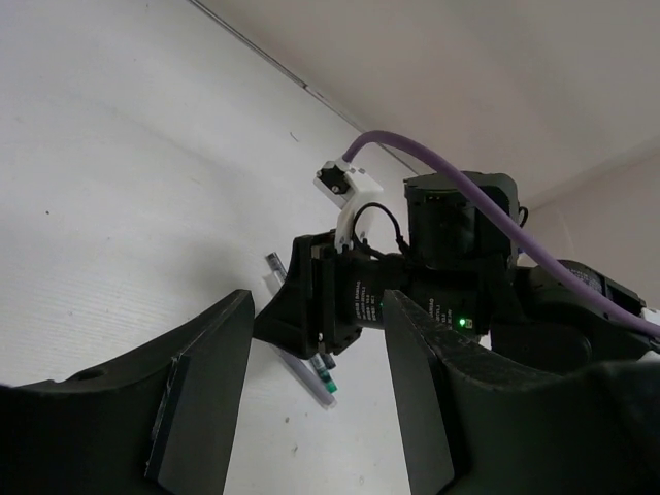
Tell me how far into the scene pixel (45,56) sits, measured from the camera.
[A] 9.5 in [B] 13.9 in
B
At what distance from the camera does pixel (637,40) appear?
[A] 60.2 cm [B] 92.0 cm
A
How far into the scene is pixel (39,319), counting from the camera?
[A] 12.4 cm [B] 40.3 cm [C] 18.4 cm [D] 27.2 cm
D
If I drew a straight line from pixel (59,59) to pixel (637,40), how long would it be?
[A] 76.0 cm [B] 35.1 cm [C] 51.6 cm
A
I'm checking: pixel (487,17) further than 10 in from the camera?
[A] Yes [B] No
A
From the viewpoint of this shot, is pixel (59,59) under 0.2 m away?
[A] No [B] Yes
A
